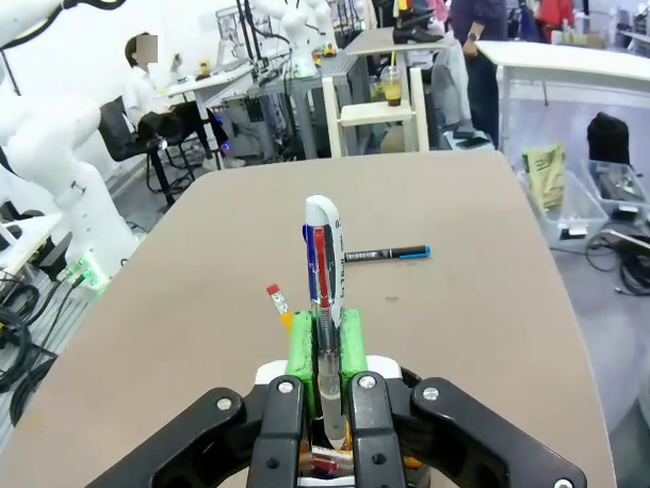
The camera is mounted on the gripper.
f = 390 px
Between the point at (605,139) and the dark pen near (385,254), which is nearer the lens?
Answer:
dark pen near (385,254)
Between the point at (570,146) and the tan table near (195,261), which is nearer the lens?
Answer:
tan table near (195,261)
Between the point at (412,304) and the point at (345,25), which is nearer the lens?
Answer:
point at (412,304)
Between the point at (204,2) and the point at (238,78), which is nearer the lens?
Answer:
point at (238,78)
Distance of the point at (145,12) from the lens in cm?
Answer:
276
